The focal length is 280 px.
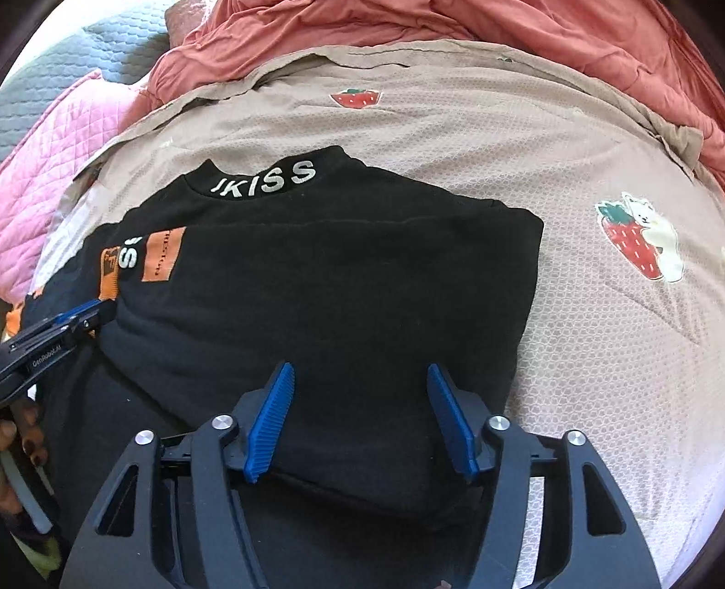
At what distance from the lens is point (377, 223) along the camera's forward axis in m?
0.155

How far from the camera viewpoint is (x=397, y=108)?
0.740ft

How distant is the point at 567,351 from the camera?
113 millimetres

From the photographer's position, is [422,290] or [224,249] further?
[224,249]

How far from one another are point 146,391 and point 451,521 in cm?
17.2

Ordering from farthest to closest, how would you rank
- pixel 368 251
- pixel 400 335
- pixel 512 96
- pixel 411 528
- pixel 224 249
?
pixel 512 96
pixel 224 249
pixel 368 251
pixel 400 335
pixel 411 528

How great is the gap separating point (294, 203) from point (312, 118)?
0.130 m

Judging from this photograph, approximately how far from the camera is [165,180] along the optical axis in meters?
0.254

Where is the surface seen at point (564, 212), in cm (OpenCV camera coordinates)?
(14.0, -5.7, 15.2)

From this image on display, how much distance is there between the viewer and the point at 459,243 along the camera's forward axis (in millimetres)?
138

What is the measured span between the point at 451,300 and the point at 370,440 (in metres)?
0.072

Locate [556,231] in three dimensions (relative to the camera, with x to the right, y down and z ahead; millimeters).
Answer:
(125, -41, 147)

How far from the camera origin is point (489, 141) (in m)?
0.194

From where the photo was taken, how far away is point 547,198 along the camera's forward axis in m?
0.159

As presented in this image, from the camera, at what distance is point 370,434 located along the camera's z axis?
0.106m

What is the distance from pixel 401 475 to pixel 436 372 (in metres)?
0.043

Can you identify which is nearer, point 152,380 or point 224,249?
point 152,380

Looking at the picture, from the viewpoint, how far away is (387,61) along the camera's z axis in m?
0.295

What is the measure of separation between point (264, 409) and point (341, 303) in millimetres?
69

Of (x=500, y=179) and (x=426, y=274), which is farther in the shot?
(x=500, y=179)

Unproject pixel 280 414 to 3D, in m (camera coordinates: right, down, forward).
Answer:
(-0.031, 0.045, 0.096)

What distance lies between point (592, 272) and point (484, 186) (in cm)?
9.3

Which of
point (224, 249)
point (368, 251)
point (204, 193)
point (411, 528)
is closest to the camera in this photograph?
point (411, 528)
